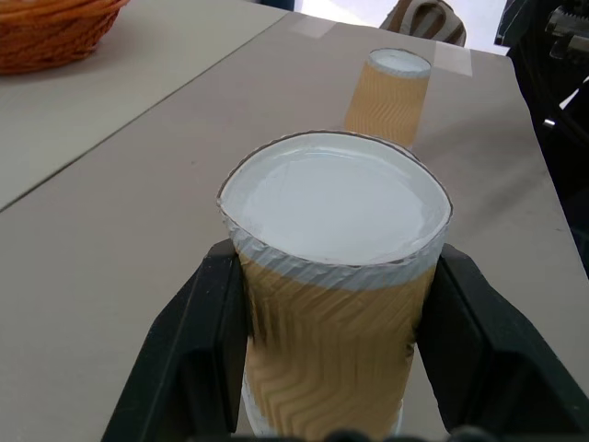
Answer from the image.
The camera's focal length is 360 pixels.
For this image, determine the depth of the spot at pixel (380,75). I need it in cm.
The camera is 28.2 centimeters from the spot at pixel (380,75).

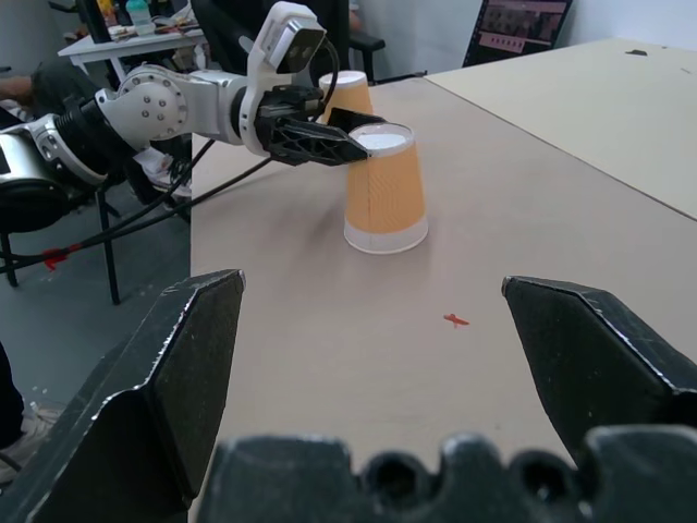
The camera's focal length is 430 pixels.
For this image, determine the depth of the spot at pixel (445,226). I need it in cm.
The camera is 36.5 centimeters from the spot at pixel (445,226).

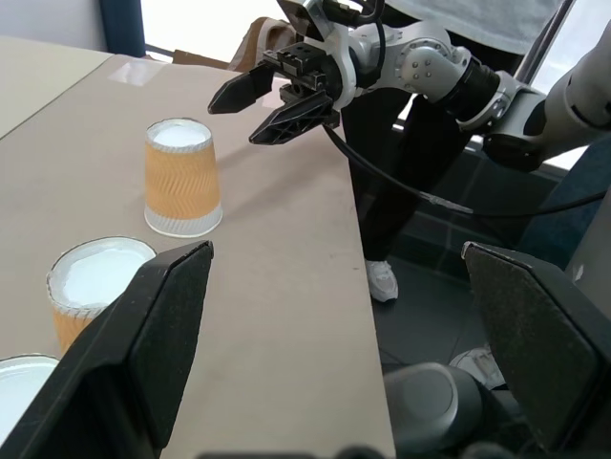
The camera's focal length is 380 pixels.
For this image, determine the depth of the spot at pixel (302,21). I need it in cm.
The camera is 32.0 centimeters from the spot at pixel (302,21).

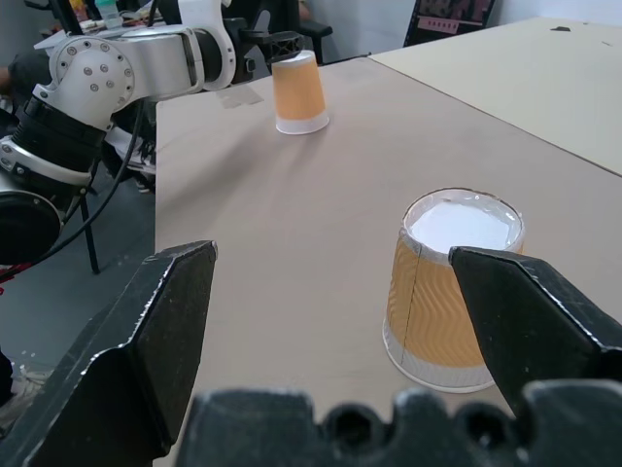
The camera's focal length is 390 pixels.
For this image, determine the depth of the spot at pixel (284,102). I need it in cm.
The camera is 46.8 centimeters from the spot at pixel (284,102).

